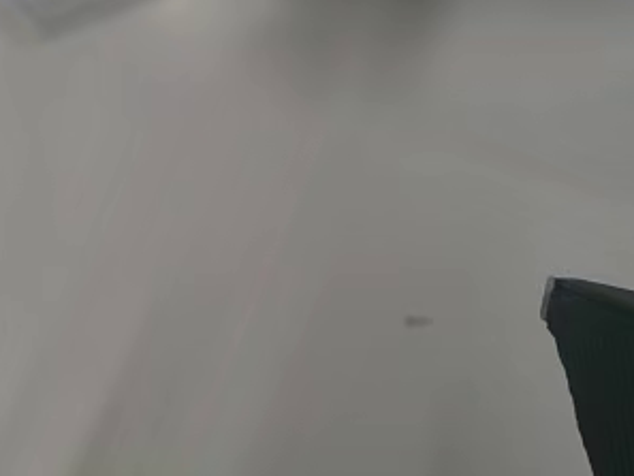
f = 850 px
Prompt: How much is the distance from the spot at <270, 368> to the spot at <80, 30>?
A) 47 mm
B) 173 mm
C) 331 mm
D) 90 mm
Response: B)

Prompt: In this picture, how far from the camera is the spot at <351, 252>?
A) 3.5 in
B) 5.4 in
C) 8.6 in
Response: C)

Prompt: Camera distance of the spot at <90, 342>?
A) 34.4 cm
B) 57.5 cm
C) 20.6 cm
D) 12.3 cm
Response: C)

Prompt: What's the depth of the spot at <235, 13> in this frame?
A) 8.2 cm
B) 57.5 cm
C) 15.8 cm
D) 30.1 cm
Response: D)

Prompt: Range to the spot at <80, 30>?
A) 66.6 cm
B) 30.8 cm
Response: B)

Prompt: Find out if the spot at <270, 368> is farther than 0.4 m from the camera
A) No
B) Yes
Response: A)

